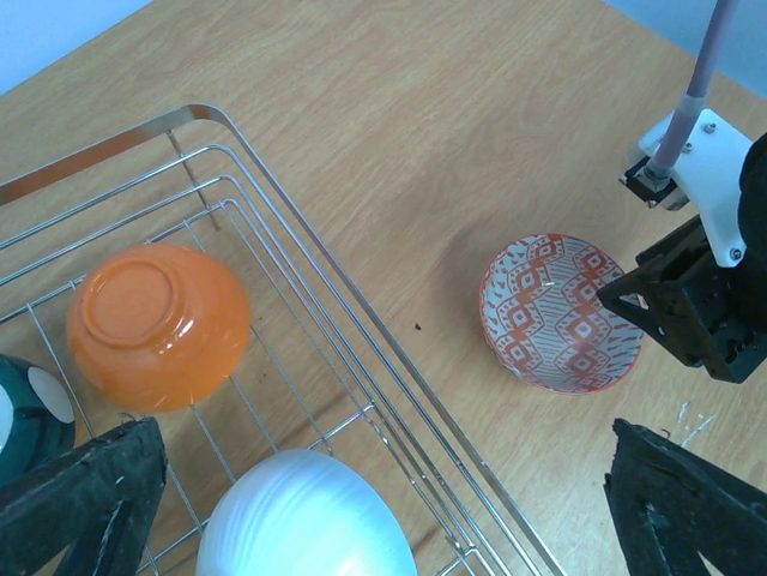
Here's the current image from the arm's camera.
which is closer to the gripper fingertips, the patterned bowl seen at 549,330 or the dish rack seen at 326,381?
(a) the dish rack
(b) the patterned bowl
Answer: a
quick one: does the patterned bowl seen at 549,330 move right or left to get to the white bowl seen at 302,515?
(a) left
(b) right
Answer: a
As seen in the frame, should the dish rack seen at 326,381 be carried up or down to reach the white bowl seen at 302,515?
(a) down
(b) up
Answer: a
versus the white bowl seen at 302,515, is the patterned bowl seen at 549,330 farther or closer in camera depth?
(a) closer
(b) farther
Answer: b
